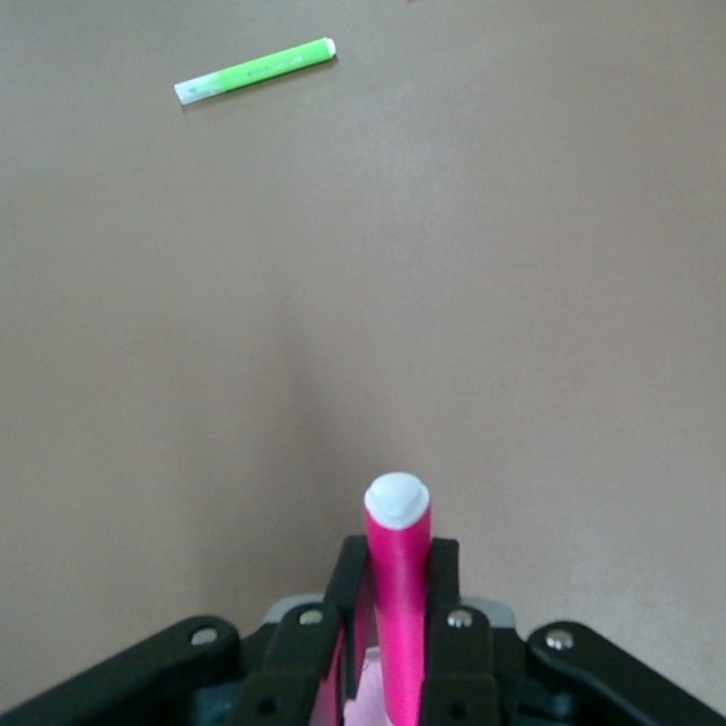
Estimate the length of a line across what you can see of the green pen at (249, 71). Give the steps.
Physical span ~ 13.0 cm
Endpoints: (177, 94), (335, 46)
Apparent span = sqrt((335 - 177)**2 + (94 - 46)**2) = 165 px
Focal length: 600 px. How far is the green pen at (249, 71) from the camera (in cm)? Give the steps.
Depth = focal length * physical span / apparent span = 600 * 13.0 / 165 = 47.3 cm
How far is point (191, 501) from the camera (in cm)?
35.3
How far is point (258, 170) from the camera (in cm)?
44.3
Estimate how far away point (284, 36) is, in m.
0.494
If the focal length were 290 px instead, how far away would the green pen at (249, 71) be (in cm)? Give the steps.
Depth = focal length * physical span / apparent span = 290 * 13.0 / 165 = 22.8 cm
